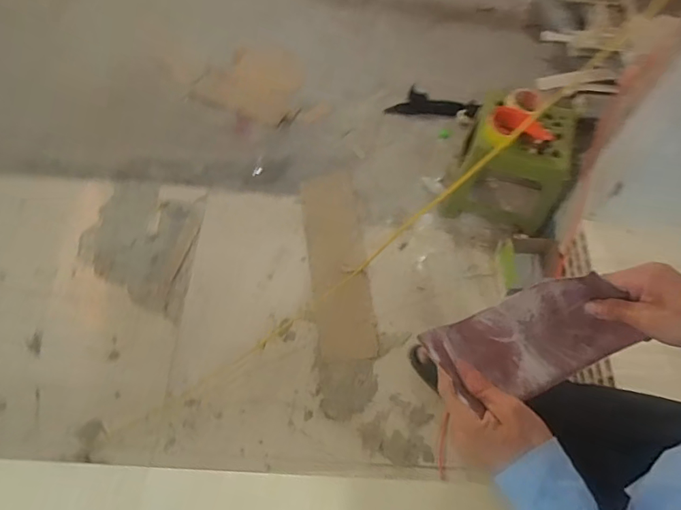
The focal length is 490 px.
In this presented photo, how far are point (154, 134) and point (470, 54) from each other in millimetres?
1293

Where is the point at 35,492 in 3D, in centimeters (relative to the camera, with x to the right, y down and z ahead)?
(-29.1, 22.7, 46.9)

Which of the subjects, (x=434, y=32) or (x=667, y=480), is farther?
(x=434, y=32)

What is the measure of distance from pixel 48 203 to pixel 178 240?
47.2cm

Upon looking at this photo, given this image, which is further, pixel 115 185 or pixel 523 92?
pixel 115 185

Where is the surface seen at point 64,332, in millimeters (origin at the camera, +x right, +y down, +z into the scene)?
(-809, 227, 1443)

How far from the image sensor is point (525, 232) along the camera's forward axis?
5.093ft

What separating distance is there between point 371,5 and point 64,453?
2005 millimetres

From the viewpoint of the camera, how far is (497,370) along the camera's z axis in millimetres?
493

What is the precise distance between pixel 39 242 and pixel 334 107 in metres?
1.11

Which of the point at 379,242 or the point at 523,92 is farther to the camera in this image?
the point at 379,242

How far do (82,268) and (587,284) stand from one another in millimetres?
1470

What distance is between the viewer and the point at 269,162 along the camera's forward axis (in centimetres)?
170.5

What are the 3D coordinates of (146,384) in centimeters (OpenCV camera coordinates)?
(-54.0, 36.0, 136.6)

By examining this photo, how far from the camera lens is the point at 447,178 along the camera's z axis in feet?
5.56

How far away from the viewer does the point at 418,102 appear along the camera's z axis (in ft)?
6.07

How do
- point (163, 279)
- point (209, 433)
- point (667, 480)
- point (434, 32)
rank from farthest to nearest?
point (434, 32) → point (163, 279) → point (209, 433) → point (667, 480)

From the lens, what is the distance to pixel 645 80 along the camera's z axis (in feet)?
3.69

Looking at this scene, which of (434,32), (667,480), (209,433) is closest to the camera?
(667,480)

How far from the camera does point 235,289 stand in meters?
1.50

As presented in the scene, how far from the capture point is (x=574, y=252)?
4.377 ft

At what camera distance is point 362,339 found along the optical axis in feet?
4.71

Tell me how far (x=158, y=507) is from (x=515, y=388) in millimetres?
376
